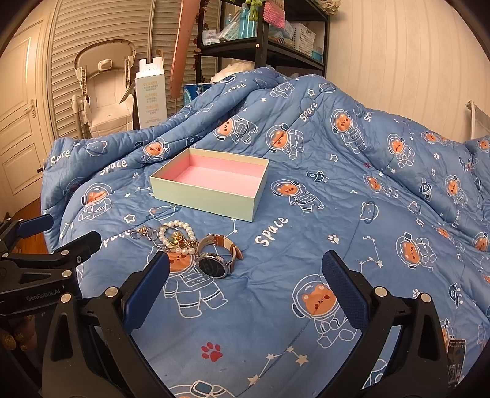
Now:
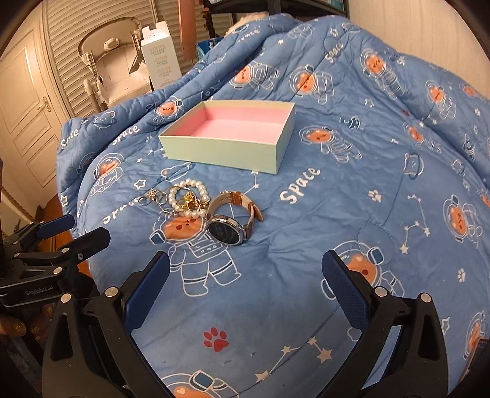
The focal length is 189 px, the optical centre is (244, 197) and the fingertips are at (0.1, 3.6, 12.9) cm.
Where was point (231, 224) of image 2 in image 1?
[219, 260]
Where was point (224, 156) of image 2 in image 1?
[207, 203]
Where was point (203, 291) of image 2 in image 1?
[197, 314]
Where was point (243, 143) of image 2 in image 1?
[224, 194]
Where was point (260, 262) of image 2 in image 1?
[242, 291]
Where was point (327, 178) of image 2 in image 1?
[294, 226]
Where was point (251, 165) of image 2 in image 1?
[230, 212]
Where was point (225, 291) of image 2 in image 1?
[216, 313]
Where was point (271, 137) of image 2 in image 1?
[249, 190]
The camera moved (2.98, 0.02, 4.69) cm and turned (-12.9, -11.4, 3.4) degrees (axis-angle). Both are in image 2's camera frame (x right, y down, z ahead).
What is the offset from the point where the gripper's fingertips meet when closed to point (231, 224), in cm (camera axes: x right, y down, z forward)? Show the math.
Same point in image 1: (219, 260)
Lens distortion: small
With the camera's turn undone = (219, 260) rotated by (12.9, 11.4, -3.4) degrees = (260, 215)
Parallax in x = 260 - 231 = 29 px
Pixels from centre = 260 - 244 = 16 px
Depth = (focal length * move right - pixels from centre * move ahead) / parallax = (189 * 2.98 - 16 * 4.69) / 29 = (563.22 - 75.04) / 29 = 488.18 / 29 = 16.8 cm
Right of the camera = (x - centre x) * depth / focal length = (231 - 244) * 16.8 / 189 = -1.2 cm
Down from the camera = (y - centre y) * depth / focal length = (224 - 197) * 16.8 / 189 = 2.4 cm
From the fingertips = (right, down, depth) - fingertips = (-1.2, 2.4, 16.8) - (0.1, 3.6, 12.9) = (-1.3, -1.2, 3.9) cm
If I closed now, would that point be between the fingertips? no
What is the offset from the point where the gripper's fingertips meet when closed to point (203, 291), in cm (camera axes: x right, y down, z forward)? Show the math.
Same point in image 1: (197, 314)
Lens distortion: significant, but it mostly cancels in the depth
With the camera's turn undone = (197, 314) rotated by (12.9, 11.4, -3.4) degrees = (243, 261)
Parallax in x = 243 - 203 = 40 px
Pixels from centre = 243 - 244 = -1 px
Depth = (focal length * move right - pixels from centre * move ahead) / parallax = (189 * 2.98 - (-1) * 4.69) / 40 = (563.22 - (-4.69)) / 40 = 567.91 / 40 = 14.2 cm
Right of the camera ~ -3.4 cm
Down from the camera ~ 7.9 cm
From the fingertips = (right, down, depth) - fingertips = (-3.4, 7.9, 14.2) - (0.1, 3.6, 12.9) = (-3.5, 4.3, 1.3) cm
If I closed now, would that point be between the fingertips? no
